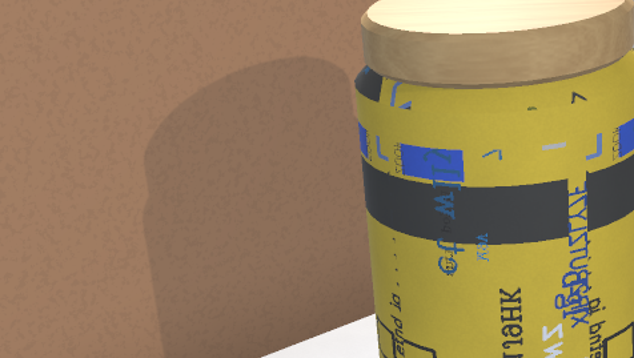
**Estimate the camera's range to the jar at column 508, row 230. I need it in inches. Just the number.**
14

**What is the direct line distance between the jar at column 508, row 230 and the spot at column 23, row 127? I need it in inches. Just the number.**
6

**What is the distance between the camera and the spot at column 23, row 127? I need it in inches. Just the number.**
16

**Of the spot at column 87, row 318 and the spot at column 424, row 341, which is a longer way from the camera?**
spot at column 87, row 318

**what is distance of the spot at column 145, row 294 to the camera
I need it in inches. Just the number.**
18

